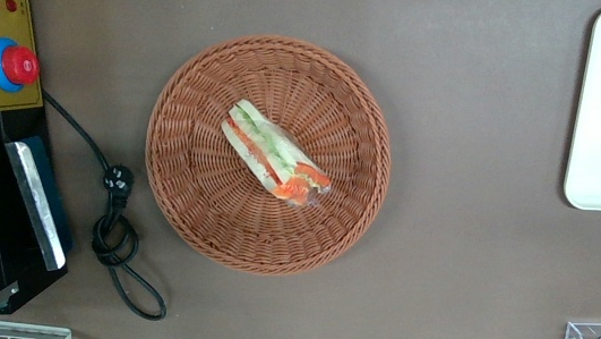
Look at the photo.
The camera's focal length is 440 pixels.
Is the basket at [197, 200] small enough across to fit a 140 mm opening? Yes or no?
No
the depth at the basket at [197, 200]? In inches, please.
Roughly 22.3 in.
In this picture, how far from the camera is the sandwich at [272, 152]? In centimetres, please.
About 47.0 cm.
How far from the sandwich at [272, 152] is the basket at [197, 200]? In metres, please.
Roughly 0.158 m.
